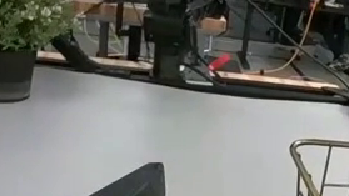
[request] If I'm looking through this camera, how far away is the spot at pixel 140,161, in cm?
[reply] 49.8 cm
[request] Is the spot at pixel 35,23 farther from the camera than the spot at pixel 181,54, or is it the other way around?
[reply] The spot at pixel 181,54
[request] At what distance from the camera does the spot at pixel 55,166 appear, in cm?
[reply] 47.3 cm
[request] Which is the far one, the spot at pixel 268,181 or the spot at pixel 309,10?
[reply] The spot at pixel 309,10
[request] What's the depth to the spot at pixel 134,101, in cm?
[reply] 68.5 cm
